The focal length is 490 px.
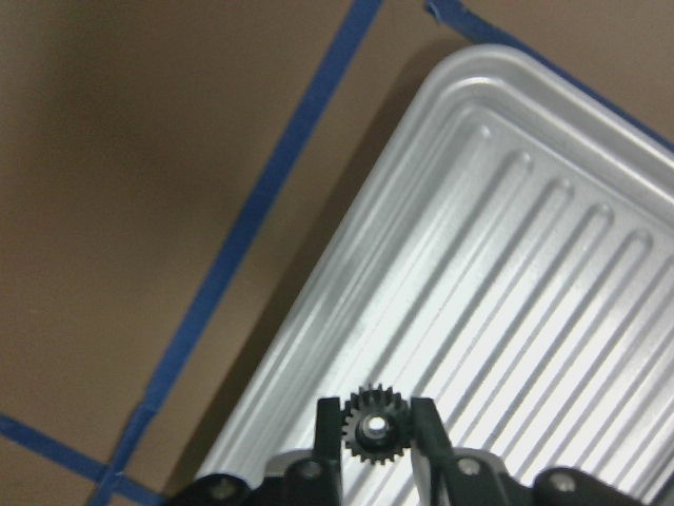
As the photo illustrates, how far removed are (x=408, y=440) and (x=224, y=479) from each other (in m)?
0.048

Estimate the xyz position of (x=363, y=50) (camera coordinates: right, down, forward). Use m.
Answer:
(0.010, -0.078, 0.189)

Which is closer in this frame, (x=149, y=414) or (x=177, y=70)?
(x=177, y=70)

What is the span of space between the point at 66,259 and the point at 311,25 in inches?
5.33

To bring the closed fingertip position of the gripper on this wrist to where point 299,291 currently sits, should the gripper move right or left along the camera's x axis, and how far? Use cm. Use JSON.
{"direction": "left", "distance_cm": 2.8}

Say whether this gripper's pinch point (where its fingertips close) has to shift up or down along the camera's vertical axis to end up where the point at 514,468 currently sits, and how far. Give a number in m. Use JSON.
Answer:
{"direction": "down", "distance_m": 0.038}

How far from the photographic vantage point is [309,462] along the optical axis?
11.6 cm

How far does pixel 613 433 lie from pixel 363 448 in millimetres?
136

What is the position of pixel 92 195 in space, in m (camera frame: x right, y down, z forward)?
(-0.099, -0.023, 0.196)

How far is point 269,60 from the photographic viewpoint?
0.620 ft

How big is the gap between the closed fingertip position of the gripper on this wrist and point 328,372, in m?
0.052

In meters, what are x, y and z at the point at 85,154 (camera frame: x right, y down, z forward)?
(-0.100, -0.039, 0.194)

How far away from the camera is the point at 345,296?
20.3cm

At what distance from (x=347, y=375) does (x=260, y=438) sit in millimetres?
47

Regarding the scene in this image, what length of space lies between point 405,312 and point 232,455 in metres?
0.098

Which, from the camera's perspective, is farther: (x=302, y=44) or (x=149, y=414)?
(x=149, y=414)

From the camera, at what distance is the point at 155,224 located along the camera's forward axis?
199 mm

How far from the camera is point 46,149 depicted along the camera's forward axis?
0.193m

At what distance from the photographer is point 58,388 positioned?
0.209 metres

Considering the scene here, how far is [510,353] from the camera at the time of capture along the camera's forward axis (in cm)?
20.8

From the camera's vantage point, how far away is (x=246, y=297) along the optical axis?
0.669 ft

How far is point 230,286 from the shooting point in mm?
203

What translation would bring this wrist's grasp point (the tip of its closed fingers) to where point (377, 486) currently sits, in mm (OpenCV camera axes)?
(5, 45, 55)

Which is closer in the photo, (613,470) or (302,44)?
(302,44)

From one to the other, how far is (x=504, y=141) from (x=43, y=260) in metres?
0.193
